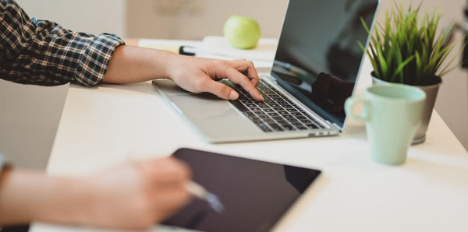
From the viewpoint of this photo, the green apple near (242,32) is 170 cm away.
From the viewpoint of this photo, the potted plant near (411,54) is 117 cm away.
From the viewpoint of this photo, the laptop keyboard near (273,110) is 128 cm away.
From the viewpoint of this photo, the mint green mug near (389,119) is 109 cm away.
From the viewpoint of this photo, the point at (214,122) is 120 cm away.
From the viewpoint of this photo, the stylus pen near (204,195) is 98 cm away.
